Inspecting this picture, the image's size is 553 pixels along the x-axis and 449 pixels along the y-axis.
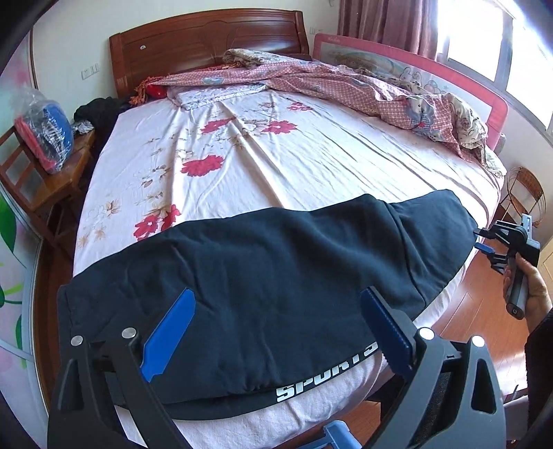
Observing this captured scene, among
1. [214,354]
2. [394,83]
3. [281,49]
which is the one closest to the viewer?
[214,354]

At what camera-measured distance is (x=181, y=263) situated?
25.1 centimetres

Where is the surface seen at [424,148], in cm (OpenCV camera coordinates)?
(52.1, -29.0, 56.9)

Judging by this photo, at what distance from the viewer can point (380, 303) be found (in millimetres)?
90

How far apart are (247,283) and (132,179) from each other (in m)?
0.429

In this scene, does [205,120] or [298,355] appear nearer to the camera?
[298,355]

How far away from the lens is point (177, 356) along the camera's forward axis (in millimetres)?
179

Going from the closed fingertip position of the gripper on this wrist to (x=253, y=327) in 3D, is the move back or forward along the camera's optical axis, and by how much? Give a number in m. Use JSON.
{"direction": "forward", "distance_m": 0.093}

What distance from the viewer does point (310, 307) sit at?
243 millimetres

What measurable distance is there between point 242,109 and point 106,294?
0.760 meters

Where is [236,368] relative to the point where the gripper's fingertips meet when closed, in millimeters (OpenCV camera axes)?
(-41, 110, 58)

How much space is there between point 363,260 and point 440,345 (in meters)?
0.231

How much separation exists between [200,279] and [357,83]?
959 millimetres

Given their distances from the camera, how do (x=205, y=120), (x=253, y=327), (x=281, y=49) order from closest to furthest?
1. (x=253, y=327)
2. (x=205, y=120)
3. (x=281, y=49)

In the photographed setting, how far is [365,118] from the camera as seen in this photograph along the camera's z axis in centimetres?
68.2

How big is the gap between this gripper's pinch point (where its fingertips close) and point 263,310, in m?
0.122

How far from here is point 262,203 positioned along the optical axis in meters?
0.380

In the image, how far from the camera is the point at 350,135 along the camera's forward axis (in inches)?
22.86

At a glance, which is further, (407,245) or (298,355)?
(407,245)

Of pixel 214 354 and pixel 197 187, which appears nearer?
pixel 214 354

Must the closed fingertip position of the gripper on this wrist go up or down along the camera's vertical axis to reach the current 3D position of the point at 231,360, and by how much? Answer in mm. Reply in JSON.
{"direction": "down", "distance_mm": 103}

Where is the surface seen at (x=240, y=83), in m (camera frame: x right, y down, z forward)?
(-0.194, -0.813, 0.945)

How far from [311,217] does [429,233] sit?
0.728ft

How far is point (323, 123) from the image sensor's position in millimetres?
632

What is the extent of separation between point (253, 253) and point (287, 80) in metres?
0.994

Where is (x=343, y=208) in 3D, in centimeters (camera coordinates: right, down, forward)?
(11.2, -3.9, 33.8)

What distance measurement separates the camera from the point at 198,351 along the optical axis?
19.0cm
